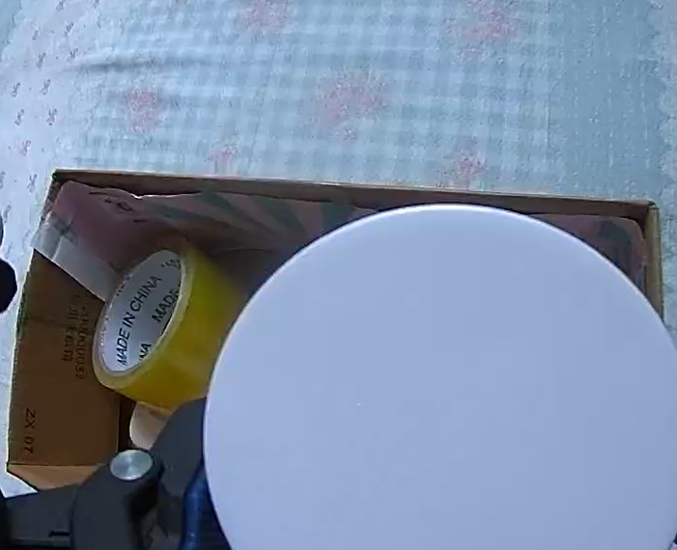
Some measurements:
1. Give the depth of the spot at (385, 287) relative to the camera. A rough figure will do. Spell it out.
Eight centimetres
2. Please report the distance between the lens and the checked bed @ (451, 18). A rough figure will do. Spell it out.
Thirty-six centimetres
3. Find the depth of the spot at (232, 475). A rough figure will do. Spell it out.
Eight centimetres
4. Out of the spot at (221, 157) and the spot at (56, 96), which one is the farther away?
The spot at (56, 96)
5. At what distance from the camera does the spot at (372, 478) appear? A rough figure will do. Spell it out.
Eight centimetres
